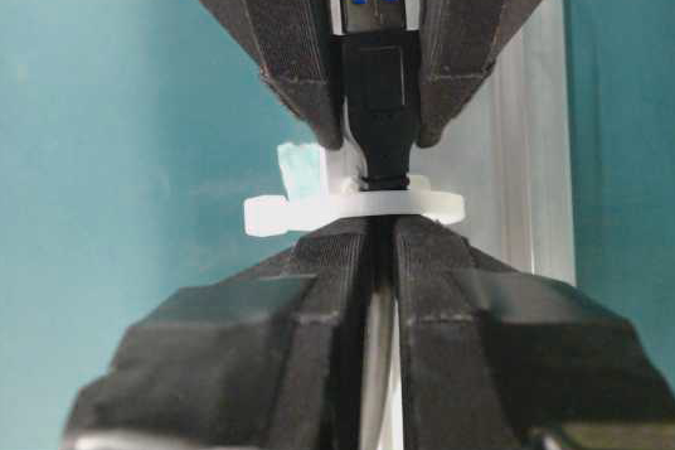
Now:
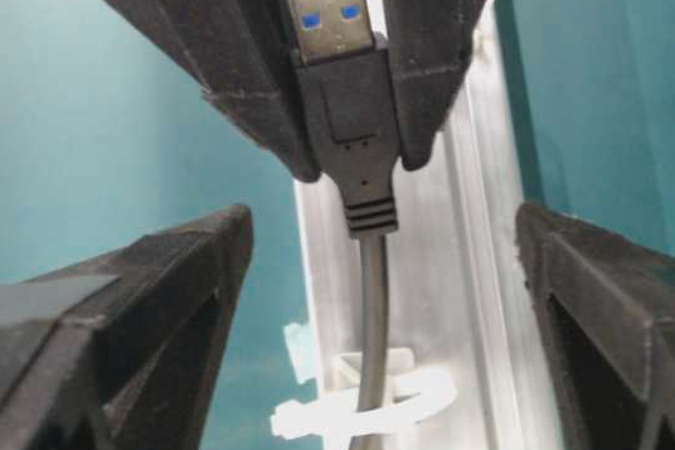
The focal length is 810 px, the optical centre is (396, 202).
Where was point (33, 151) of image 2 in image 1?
out of view
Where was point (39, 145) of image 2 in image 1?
out of view
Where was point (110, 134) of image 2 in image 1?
out of view
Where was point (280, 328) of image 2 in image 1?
[272, 148]
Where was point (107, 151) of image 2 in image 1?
out of view
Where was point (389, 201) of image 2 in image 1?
moved
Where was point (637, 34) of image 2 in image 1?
out of view
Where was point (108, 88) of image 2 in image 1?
out of view
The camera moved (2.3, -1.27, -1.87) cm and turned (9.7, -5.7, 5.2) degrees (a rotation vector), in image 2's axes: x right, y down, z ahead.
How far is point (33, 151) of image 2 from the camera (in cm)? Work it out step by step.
Same point in image 1: out of view, so can't triangulate
Estimated depth ≈ 24.2 cm
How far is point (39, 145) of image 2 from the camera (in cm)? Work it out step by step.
Same point in image 1: out of view, so can't triangulate
Estimated depth ≈ 24.2 cm
